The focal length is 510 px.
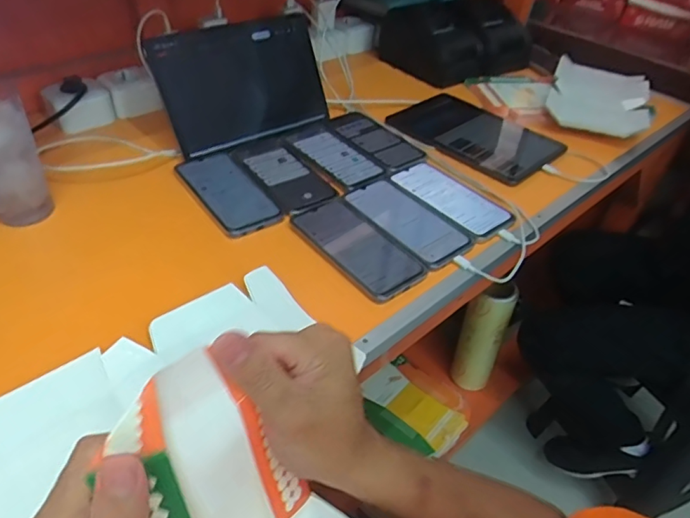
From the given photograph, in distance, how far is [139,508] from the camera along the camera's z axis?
0.198m

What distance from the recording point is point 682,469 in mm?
1096

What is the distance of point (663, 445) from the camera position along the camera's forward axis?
1053mm

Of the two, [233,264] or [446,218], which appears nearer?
[233,264]

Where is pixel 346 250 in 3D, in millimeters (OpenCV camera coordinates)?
(2, -10, 582)

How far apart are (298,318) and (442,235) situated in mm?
213

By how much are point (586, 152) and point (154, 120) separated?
28.08 inches

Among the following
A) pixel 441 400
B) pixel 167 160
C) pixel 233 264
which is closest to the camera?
pixel 233 264

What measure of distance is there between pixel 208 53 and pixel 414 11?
41.2cm

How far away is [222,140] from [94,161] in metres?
0.174

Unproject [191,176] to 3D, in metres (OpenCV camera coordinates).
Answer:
(-0.200, -0.107, 0.664)

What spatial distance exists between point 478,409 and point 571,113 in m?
0.710

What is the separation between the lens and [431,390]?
41.14 inches

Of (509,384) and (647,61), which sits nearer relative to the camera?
(509,384)

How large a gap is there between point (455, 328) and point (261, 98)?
0.655m

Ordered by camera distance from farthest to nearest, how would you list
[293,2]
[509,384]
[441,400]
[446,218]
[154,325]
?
1. [509,384]
2. [441,400]
3. [293,2]
4. [446,218]
5. [154,325]

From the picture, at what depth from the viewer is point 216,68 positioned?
0.710 m

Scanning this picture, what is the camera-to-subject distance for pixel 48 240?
58.8cm

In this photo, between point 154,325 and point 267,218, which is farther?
point 267,218

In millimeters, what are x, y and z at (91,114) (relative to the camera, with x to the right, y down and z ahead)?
(-379, -215, 765)

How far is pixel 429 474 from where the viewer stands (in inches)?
13.00

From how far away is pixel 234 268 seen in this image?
0.570 m

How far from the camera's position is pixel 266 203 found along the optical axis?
631 mm
